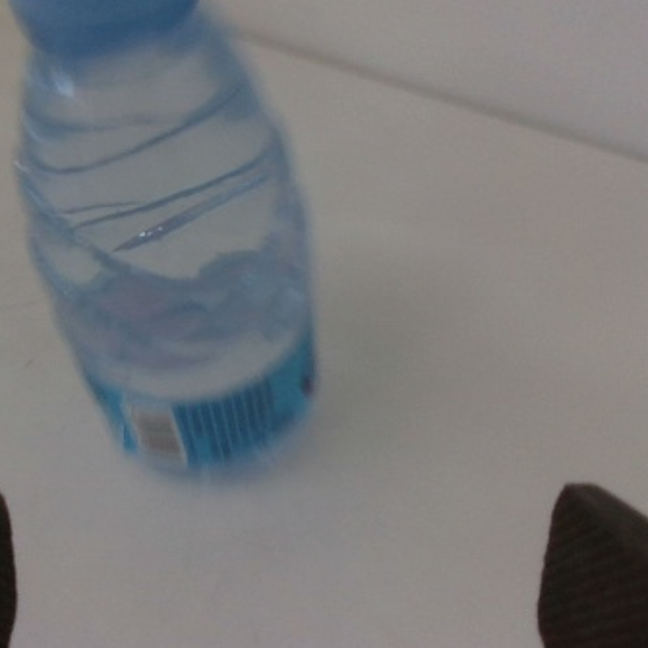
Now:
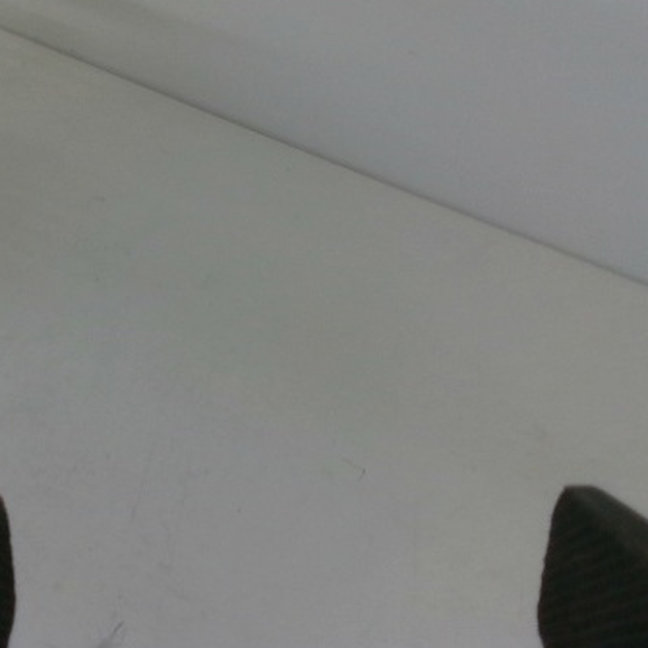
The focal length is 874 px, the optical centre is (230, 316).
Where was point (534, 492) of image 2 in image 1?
out of view
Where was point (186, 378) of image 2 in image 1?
[181, 566]
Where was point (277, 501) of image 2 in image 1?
out of view
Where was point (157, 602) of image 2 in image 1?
out of view
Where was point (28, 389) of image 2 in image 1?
out of view
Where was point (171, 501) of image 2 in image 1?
out of view
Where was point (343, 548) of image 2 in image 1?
out of view
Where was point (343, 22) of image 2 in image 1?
out of view
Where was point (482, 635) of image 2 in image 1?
out of view
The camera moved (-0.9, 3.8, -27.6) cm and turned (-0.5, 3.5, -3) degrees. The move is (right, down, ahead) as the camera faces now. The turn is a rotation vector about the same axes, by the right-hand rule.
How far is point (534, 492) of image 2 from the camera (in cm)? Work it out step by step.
In image 1: out of view, so can't triangulate
Depth ≈ 50.3 cm
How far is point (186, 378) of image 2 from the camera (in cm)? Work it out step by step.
In image 1: (181, 566)
Lens distortion: small
With the camera's turn undone = (181, 566) rotated by (0.5, -3.5, 3) degrees = (115, 555)
Shift in y = 555 − 378 = 177 px
Pixels from centre = 555 − 316 = 239 px
Depth = (focal length × move down − pixels from centre × move ahead) ÷ shift = (874 × 3.8 − 239 × (-27.6)) ÷ 177 = (3321.2 − (-6596.4)) ÷ 177 = 9917.6 ÷ 177 = 56.0 cm
